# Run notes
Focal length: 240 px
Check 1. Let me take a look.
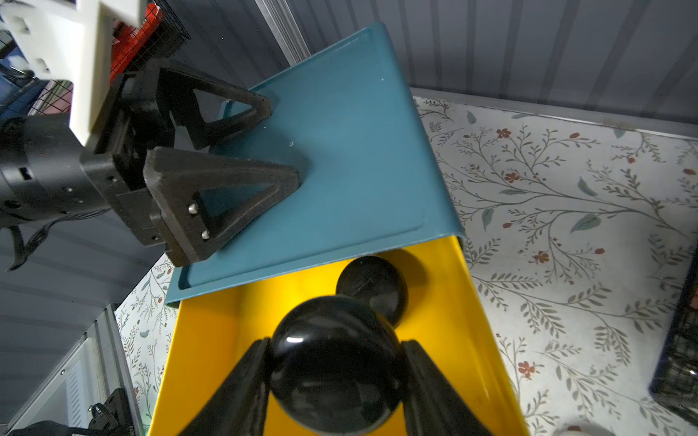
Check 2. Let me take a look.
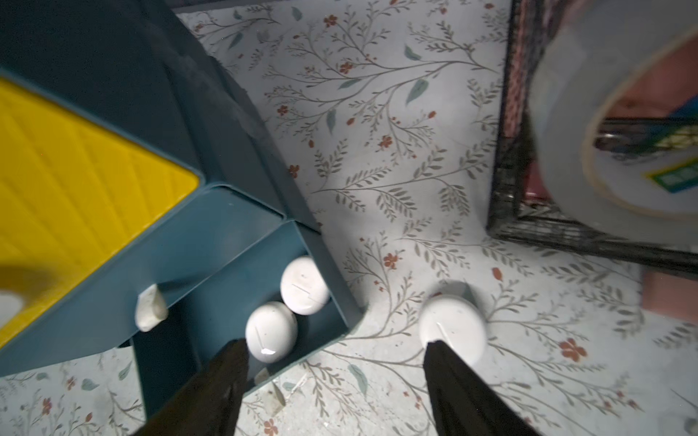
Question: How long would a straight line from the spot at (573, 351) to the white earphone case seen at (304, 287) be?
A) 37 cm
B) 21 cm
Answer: B

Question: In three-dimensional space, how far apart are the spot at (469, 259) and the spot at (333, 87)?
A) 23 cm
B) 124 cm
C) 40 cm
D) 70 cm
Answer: A

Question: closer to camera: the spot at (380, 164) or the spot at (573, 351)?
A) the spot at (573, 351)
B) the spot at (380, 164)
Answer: A

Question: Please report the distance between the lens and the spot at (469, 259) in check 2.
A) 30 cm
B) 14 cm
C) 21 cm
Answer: C

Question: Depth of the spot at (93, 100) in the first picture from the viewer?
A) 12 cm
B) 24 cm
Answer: A

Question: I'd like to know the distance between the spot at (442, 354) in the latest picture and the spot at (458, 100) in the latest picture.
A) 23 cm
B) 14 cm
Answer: A

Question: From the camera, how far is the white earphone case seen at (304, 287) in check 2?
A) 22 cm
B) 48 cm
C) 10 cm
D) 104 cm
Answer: A

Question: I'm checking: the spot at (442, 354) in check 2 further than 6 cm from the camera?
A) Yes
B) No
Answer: A

